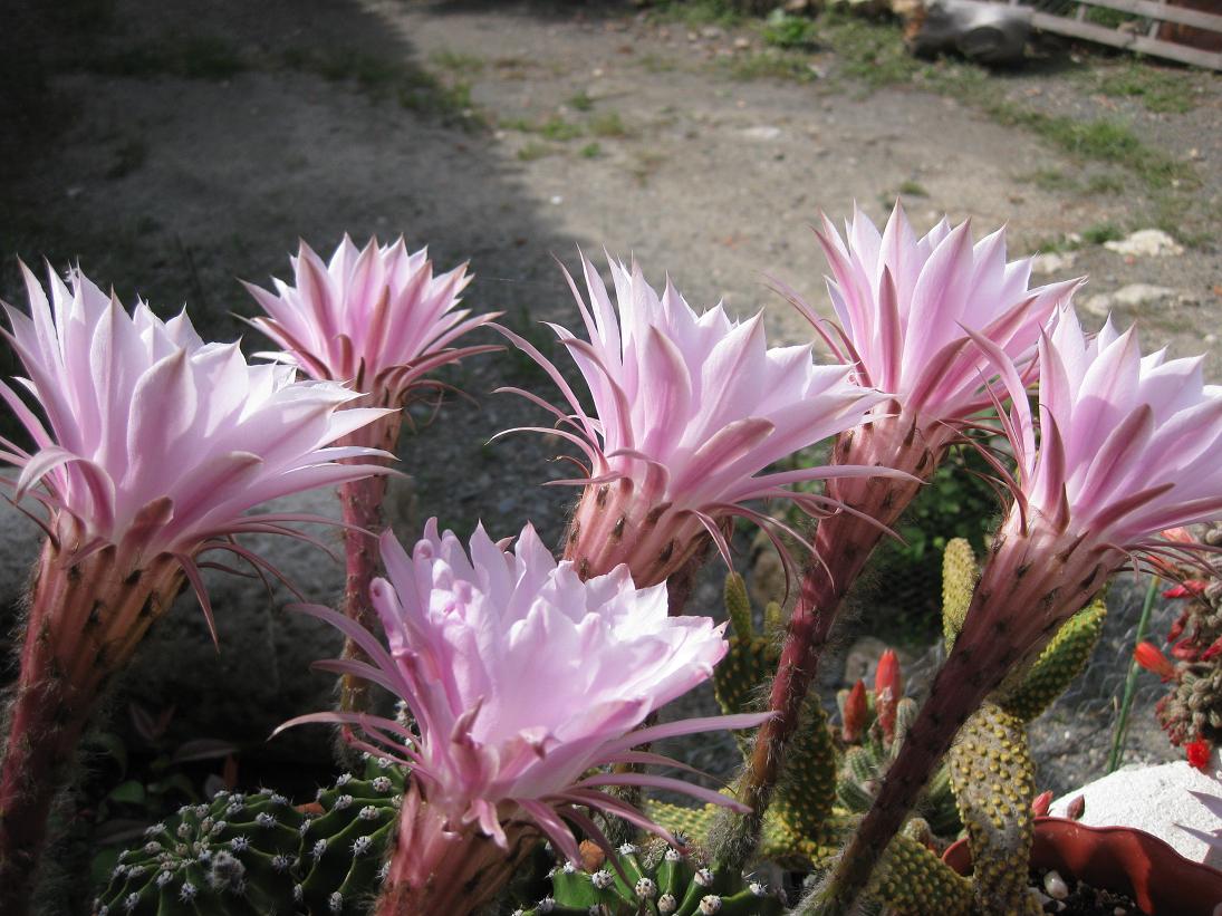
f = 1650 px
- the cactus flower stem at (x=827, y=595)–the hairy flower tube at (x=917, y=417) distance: 6.2 centimeters
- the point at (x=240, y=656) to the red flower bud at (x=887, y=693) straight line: 32.7 centimeters
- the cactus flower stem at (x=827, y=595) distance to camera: 51.6 centimeters
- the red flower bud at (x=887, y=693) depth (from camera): 77.9 centimeters
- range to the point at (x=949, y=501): 105.2 centimeters
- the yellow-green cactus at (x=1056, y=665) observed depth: 67.2 centimeters
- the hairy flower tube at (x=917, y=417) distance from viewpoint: 50.3 centimeters
